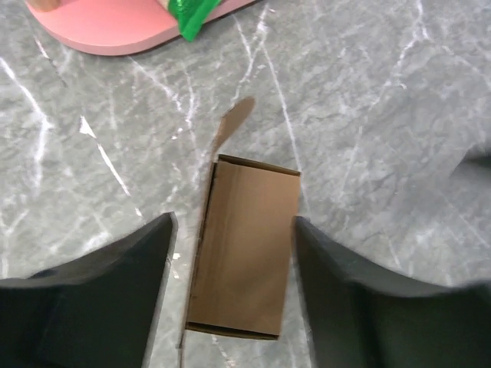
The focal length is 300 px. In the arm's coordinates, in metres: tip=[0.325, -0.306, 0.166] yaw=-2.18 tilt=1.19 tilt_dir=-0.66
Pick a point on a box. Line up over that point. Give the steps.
Box: at (242, 252)
Going straight down, the gripper lands at: (226, 235)
Gap right in the picture ≈ 0.011 m
Gap up in the picture ≈ -0.011 m
Picture right, in the arm's axes = (cos(yaw), sin(yaw)) = (cos(-2.18), sin(-2.18)) = (-0.572, -0.820)
Picture up, in the arm's axes = (-sin(yaw), cos(yaw)) = (0.820, -0.572)
Move = gap right × picture right + gap up × picture up = 0.011 × (-0.572, -0.820) + (-0.011) × (0.820, -0.572) = (-0.015, -0.003) m
Target = tip + move = (0.325, -0.306) + (-0.015, -0.003) = (0.310, -0.309) m
Length of the move = √((-0.015)² + (-0.003)²) = 0.015 m
Lined up to begin with (within 0.02 m)? 0.015 < 0.02, so yes
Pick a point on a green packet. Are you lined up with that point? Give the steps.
Green packet: at (192, 13)
Going straight down, the gripper lands at: (226, 235)
Gap right in the picture ≈ -0.039 m
Gap up in the picture ≈ 0.227 m
Picture right, in the arm's axes = (cos(yaw), sin(yaw)) = (cos(-2.18), sin(-2.18)) = (-0.572, -0.820)
Picture up, in the arm's axes = (-sin(yaw), cos(yaw)) = (0.820, -0.572)
Move = gap right × picture right + gap up × picture up = -0.039 × (-0.572, -0.820) + 0.227 × (0.820, -0.572) = (0.208, -0.098) m
Target = tip + move = (0.325, -0.306) + (0.208, -0.098) = (0.533, -0.404) m
Length of the move = √(0.208² + (-0.098)²) = 0.230 m
Lined up (within 0.02 m)? 0.230 ≥ 0.02, so no
